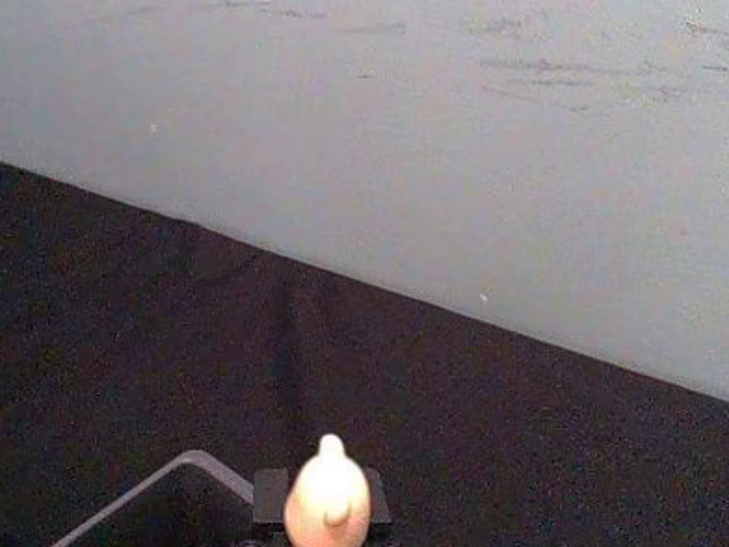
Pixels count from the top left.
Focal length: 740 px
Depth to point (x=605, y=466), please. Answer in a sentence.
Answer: Looking through the camera, point (x=605, y=466) is about 36 cm away.
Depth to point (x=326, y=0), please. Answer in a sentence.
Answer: Looking through the camera, point (x=326, y=0) is about 43 cm away.
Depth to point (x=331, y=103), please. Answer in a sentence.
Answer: Looking through the camera, point (x=331, y=103) is about 46 cm away.
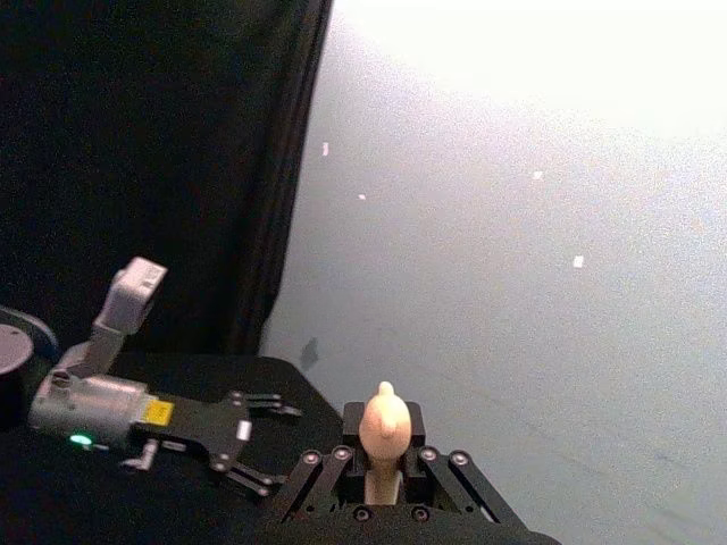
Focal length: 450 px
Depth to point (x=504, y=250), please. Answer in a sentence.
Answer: Looking through the camera, point (x=504, y=250) is about 53 cm away.
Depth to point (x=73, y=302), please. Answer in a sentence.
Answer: Looking through the camera, point (x=73, y=302) is about 88 cm away.
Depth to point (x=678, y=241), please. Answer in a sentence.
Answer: Looking through the camera, point (x=678, y=241) is about 38 cm away.
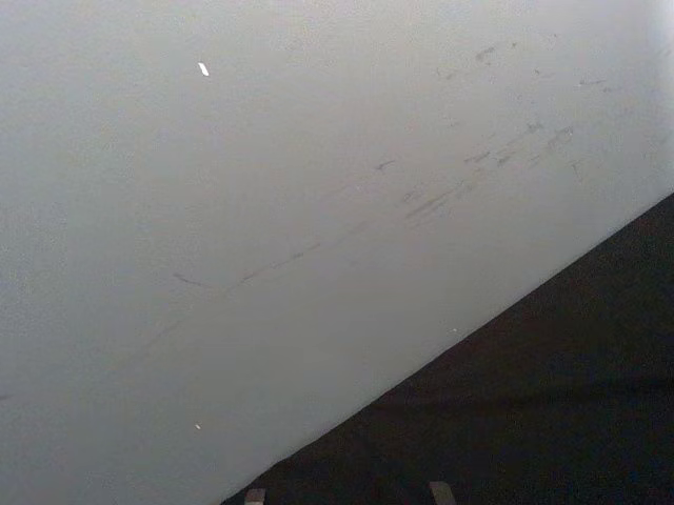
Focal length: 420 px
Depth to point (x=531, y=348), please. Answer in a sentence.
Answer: Looking through the camera, point (x=531, y=348) is about 44 cm away.
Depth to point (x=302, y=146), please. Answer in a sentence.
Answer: Looking through the camera, point (x=302, y=146) is about 39 cm away.
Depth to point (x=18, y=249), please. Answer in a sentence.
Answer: Looking through the camera, point (x=18, y=249) is about 33 cm away.
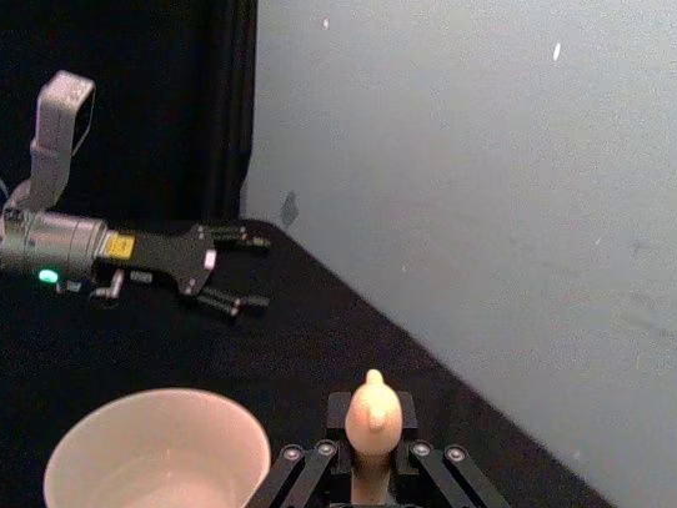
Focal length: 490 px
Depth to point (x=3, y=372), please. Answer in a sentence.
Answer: Looking through the camera, point (x=3, y=372) is about 45 cm away.
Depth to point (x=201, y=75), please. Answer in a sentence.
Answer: Looking through the camera, point (x=201, y=75) is about 100 cm away.
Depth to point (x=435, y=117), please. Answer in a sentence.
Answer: Looking through the camera, point (x=435, y=117) is about 58 cm away.
